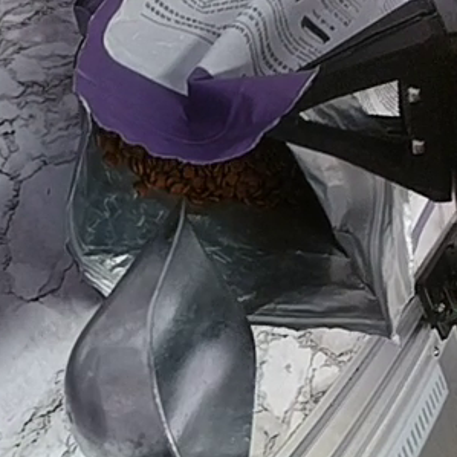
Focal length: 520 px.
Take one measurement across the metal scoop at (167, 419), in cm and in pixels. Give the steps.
Real span ≈ 4.5 cm
Edges: (71, 419), (252, 419)
Apparent span = 252 − 71 = 181 px
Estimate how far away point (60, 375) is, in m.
0.231
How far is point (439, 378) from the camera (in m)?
0.470
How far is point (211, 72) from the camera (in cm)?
21.0
